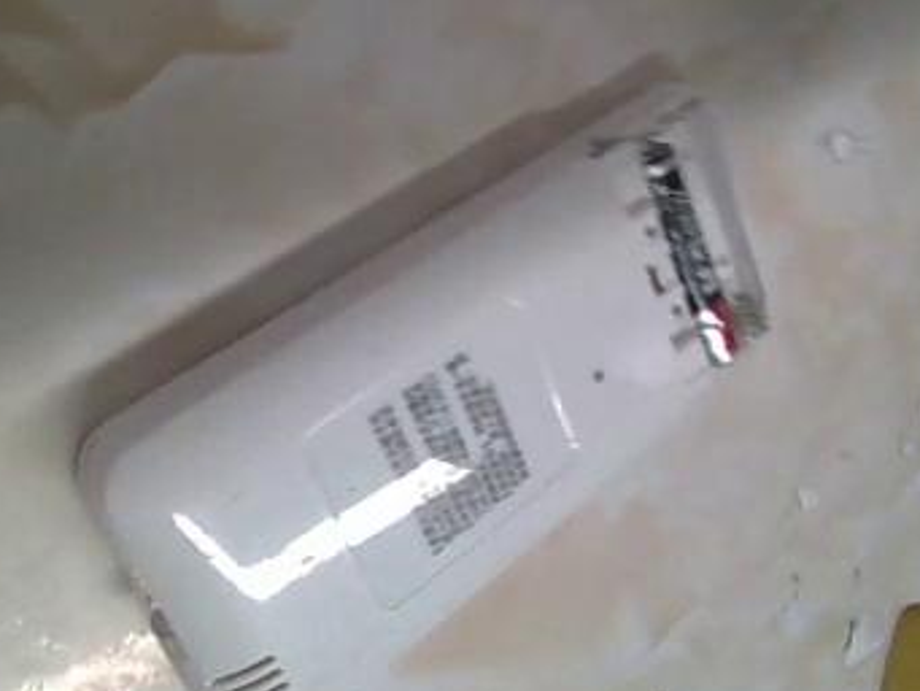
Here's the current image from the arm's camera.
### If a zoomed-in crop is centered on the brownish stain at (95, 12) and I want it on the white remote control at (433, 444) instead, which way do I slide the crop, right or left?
right

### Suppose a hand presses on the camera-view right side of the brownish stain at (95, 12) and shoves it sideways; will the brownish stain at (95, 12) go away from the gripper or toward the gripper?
away from the gripper

